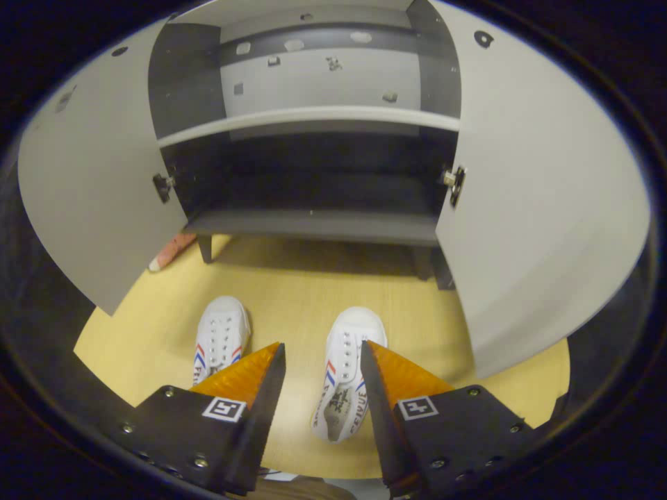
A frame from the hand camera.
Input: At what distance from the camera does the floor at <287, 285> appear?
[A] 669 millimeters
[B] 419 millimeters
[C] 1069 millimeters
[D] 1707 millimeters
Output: [B] 419 millimeters
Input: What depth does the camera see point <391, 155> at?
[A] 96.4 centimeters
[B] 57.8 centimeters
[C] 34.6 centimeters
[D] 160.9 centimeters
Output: [B] 57.8 centimeters
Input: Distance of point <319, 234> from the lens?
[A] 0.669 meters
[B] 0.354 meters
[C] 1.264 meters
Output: [B] 0.354 meters
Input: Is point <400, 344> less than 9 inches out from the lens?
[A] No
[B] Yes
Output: [A] No
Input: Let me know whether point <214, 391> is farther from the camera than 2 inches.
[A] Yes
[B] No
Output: [A] Yes
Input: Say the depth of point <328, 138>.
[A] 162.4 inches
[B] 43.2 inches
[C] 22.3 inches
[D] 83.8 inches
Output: [C] 22.3 inches
